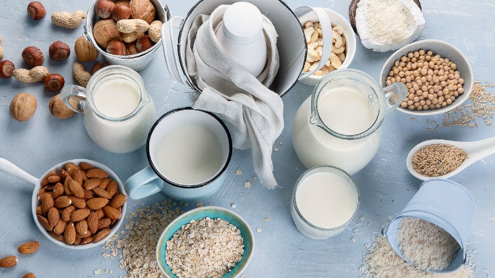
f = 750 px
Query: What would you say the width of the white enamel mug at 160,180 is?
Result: 9.1 centimetres or so.
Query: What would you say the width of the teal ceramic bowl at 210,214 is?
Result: 9.9 centimetres or so.
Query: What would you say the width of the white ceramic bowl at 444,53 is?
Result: 9.6 centimetres or so.
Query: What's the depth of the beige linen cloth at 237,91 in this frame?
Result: It's about 73.4 centimetres away.
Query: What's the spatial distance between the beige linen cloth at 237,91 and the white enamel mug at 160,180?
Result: I'd say 12.2 centimetres.
